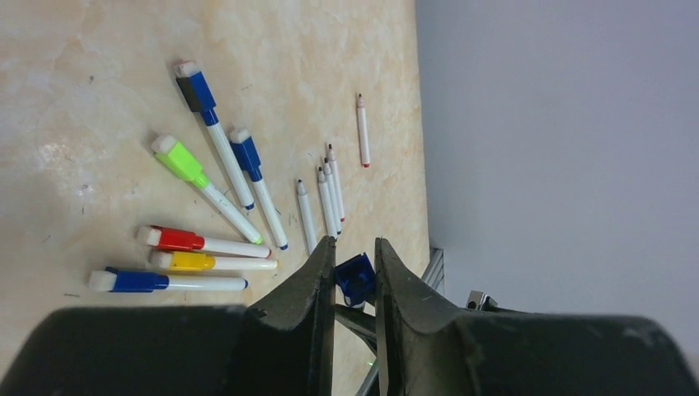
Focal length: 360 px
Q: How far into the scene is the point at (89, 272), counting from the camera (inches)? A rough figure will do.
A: approximately 7 inches
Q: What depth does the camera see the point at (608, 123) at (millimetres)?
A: approximately 531 millimetres
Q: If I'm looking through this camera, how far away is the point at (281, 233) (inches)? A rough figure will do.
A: approximately 12 inches
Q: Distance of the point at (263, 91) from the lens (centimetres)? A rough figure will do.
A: approximately 28 centimetres
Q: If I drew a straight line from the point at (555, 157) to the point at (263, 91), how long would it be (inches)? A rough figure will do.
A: approximately 20 inches
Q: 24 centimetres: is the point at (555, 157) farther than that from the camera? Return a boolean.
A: true
